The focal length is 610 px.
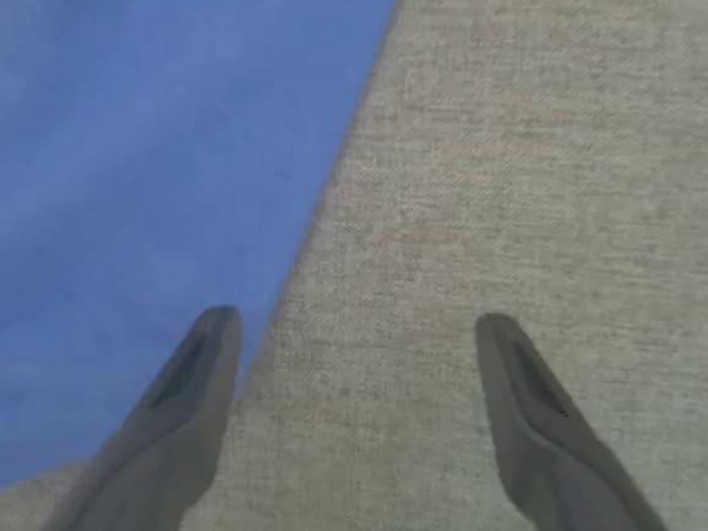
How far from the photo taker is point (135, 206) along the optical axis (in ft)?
0.460

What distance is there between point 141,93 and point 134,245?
0.114 feet

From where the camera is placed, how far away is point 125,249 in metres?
0.140

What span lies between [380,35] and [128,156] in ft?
0.210

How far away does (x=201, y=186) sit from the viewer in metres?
0.141

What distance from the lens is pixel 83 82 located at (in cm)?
14.0

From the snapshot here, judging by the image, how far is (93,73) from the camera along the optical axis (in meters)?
0.140

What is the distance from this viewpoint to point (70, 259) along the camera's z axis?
0.141 m

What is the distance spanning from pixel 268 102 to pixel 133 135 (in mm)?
32

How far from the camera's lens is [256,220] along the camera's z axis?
0.462ft

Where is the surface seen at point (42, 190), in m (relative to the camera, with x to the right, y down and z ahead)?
(-0.072, -0.017, 0.139)

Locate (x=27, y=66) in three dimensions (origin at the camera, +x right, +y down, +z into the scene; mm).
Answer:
(-76, -47, 140)

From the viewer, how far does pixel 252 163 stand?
0.141 meters

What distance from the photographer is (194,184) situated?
14.1cm

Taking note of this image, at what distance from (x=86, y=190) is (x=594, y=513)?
121 mm

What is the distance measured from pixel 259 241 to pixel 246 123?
1.08 inches

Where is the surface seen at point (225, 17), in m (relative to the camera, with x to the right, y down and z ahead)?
(-0.029, -0.055, 0.136)
